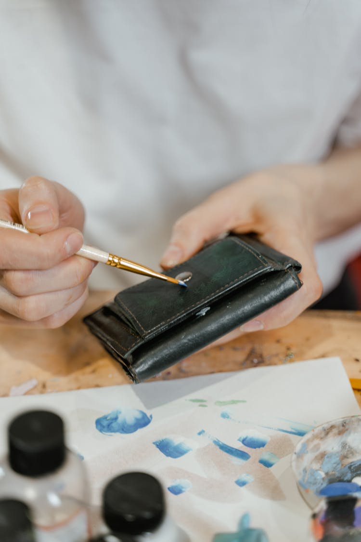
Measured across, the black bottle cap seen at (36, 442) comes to 25 mm.
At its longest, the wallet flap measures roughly 102 mm.
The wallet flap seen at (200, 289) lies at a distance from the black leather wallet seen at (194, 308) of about 15 mm.
